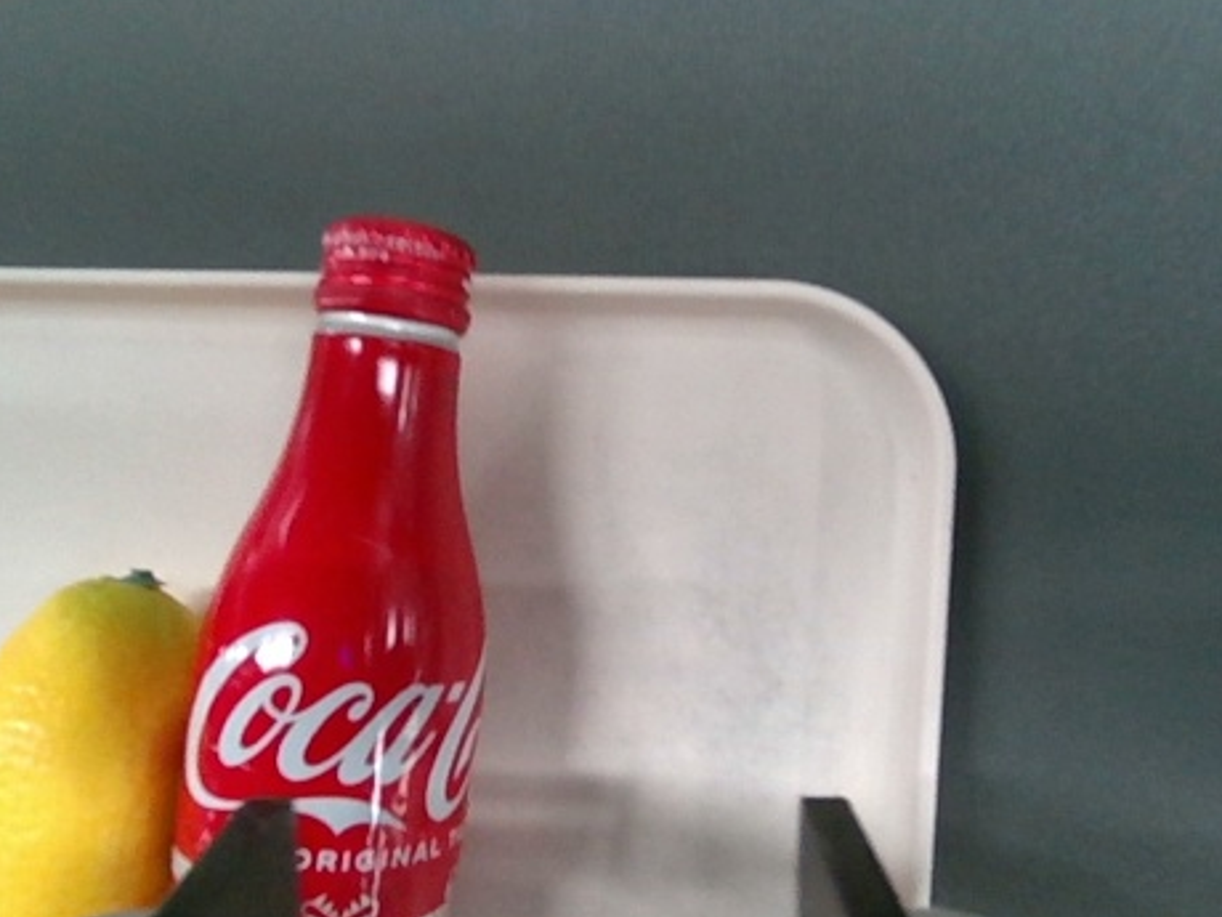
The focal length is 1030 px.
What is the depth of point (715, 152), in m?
0.218
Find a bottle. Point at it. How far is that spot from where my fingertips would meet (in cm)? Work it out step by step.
Where the fingertips would meet: at (535, 831), depth ≈ 15.5 cm
Bottle: at (336, 705), depth ≈ 16.3 cm
Forward = object depth - fingertip depth = 16.3 - 15.5 = 0.8 cm
Right of the fingertips ≈ -3.2 cm
Down from the fingertips ≈ -1.7 cm
Straight-line distance = √(forward² + right² + down²) = √(0.8² + (-3.2)² + (-1.7)²) = 3.7 cm
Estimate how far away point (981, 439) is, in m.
0.205
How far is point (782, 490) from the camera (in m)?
0.209
